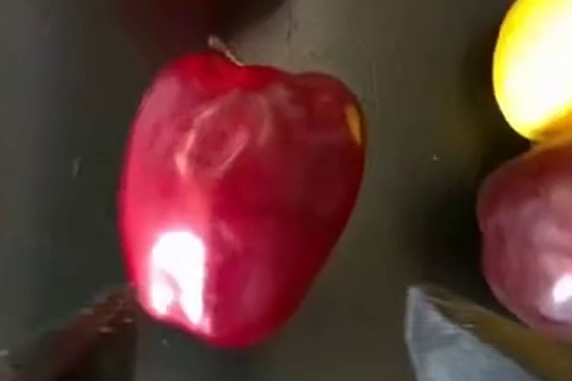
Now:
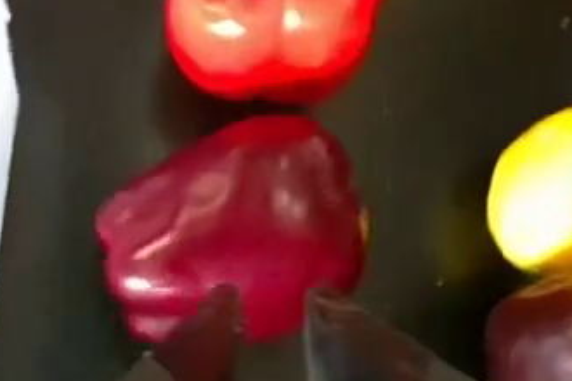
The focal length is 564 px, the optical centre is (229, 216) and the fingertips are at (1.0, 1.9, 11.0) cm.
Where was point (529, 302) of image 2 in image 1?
[515, 167]
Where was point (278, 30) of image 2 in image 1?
out of view
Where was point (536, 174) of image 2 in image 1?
[546, 22]
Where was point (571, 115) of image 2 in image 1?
out of view
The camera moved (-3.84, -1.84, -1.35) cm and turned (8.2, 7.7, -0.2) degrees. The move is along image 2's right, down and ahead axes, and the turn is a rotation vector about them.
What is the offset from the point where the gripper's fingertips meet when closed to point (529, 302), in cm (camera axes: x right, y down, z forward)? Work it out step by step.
Match in image 1: (515, 167)
Lens distortion: small
Corrected for the turn = (515, 167) rotated by (-8.2, -7.7, 0.2) degrees = (425, 249)
Parallax in x = 425 - 529 = -104 px
Pixels from centre = 425 - 229 = 196 px
Depth = (focal length * move right - pixels from centre * move ahead) / parallax = (564 * (-3.84) - 196 * (-1.35)) / (-104) = (-2165.76 - (-264.6)) / (-104) = -1901.16 / (-104) = 18.3 cm
Right of the camera = (x - centre x) * depth / focal length = (529 - 229) * 18.3 / 564 = 9.7 cm
Down from the camera = (y - centre y) * depth / focal length = (302 - 216) * 18.3 / 564 = 2.8 cm
Offset = (right, down, depth) - fingertips = (9.7, 2.8, 18.3) - (1.0, 1.9, 11.0) = (8.7, 0.9, 7.3) cm
Is that point where the fingertips would close? no
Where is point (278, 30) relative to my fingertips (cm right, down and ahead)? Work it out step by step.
Match in image 1: out of view, so can't triangulate
Depth by eye ≈ 17.6 cm
Right of the camera = (x - centre x) * depth / focal length = (278 - 229) * 17.6 / 564 = 1.5 cm
Down from the camera = (y - centre y) * depth / focal length = (30 - 216) * 17.6 / 564 = -5.8 cm
Offset = (right, down, depth) - fingertips = (1.5, -5.8, 17.6) - (1.0, 1.9, 11.0) = (0.5, -7.7, 6.6) cm
Is that point where the fingertips would close? no
